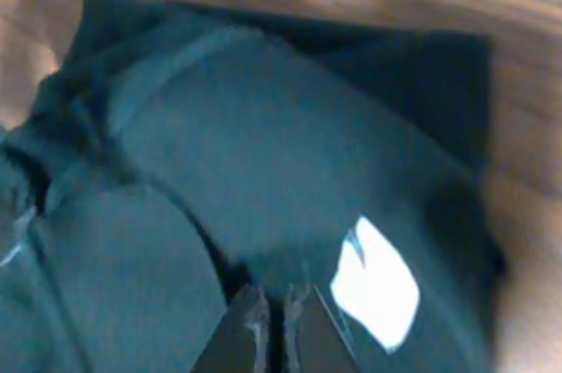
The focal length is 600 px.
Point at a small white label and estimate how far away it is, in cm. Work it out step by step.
Location: (374, 282)
Opposite edges: (341, 250), (413, 322)
Apparent size = √((413 - 341)² + (322 - 250)²) = 102 px
True size ≈ 3.3 cm
Distance from the camera = focal length × true size / apparent size = 600 × 3.3 / 102 = 19.4 cm
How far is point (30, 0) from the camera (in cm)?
30.3
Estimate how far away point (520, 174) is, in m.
0.214
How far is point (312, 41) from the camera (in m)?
0.242
